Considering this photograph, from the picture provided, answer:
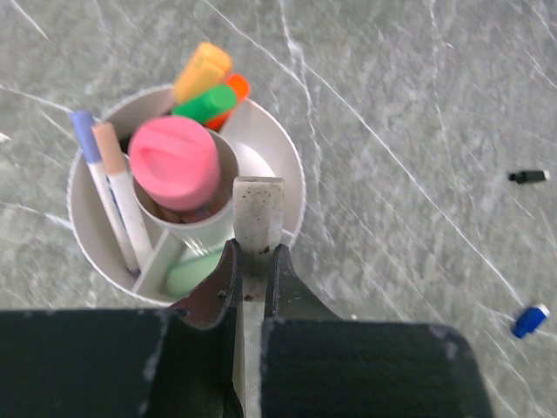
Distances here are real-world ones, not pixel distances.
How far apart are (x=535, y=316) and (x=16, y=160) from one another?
49.7cm

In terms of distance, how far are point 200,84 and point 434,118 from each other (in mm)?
270

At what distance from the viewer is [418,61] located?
0.38 metres

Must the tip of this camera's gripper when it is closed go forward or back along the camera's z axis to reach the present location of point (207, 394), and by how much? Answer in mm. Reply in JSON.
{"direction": "back", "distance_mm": 92}

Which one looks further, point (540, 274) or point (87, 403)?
point (540, 274)

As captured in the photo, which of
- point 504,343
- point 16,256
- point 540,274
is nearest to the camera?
point 16,256

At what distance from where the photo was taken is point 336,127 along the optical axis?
1.145ft

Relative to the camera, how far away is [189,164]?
158mm

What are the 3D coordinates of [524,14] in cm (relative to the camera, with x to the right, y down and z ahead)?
(30.8, -24.5, 42.1)

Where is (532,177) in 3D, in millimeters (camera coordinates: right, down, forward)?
(267, -36, 353)

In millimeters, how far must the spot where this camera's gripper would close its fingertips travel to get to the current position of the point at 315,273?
172

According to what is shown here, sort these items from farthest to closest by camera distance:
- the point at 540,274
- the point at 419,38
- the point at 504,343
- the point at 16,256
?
the point at 419,38
the point at 540,274
the point at 504,343
the point at 16,256

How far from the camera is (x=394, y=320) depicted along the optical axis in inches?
11.99

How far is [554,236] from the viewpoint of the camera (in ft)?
1.16

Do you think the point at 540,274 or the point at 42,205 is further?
the point at 540,274

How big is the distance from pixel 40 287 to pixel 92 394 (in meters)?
0.31

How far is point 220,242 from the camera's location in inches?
9.47

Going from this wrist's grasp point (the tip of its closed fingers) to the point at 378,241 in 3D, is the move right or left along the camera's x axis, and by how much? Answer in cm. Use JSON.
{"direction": "right", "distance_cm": 10.2}

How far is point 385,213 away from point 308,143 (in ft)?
0.34

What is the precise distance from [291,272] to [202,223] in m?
0.10

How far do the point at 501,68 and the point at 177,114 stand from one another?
392 millimetres

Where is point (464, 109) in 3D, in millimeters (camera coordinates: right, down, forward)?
(208, -113, 376)

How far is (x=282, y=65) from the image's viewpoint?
1.173 ft

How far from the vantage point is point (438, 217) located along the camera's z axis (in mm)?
341

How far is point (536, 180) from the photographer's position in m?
0.35

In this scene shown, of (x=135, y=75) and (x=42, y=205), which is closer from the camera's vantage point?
(x=42, y=205)

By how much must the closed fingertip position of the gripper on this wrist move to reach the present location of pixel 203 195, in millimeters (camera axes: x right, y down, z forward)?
(-32, -26, 26)
